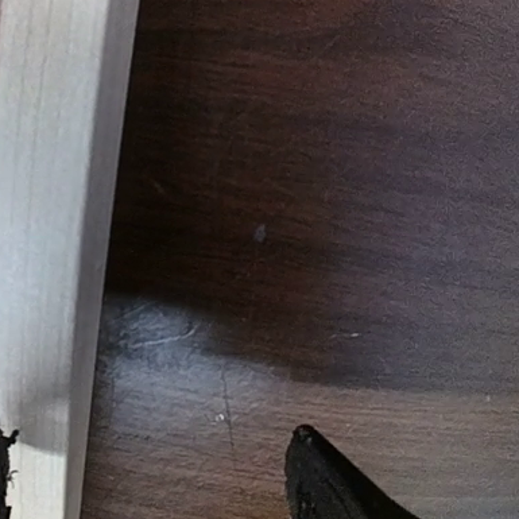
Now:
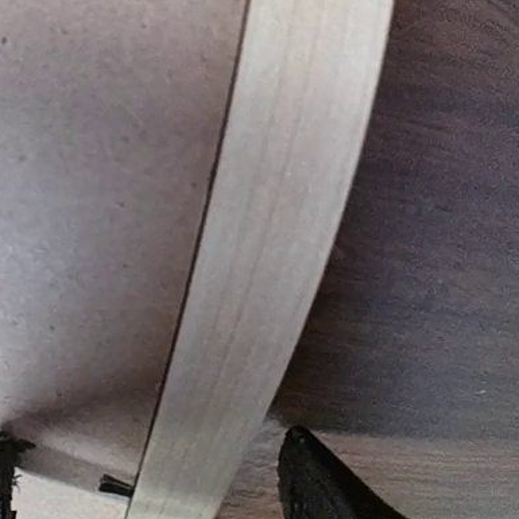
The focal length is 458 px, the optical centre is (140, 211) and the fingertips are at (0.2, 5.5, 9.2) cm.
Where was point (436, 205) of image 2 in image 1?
[252, 139]
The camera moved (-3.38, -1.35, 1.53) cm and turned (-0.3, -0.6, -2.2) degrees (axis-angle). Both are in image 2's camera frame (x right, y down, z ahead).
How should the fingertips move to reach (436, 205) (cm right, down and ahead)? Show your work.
Same point in image 1: (252, 139)
Lens distortion: too large to triangulate
Depth ≈ 7.7 cm
Right of the camera ≈ 5.8 cm
Down from the camera ≈ -0.1 cm
Offset = (right, down, depth) - fingertips = (5.8, -0.1, 7.7) - (0.2, 5.5, 9.2) = (5.6, -5.6, -1.5) cm
Would closing now pinch that exact spot? no
